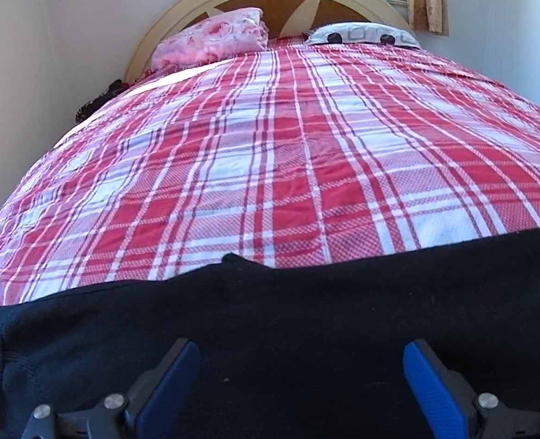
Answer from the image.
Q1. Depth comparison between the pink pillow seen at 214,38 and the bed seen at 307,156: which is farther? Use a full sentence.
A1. Between the pink pillow seen at 214,38 and the bed seen at 307,156, the more distant from the lens is the pink pillow.

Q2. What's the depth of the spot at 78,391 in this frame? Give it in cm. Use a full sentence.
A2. The spot at 78,391 sits 11.1cm from the camera.

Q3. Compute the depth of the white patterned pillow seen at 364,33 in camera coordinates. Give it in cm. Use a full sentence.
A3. The depth of the white patterned pillow seen at 364,33 is 116.7cm.

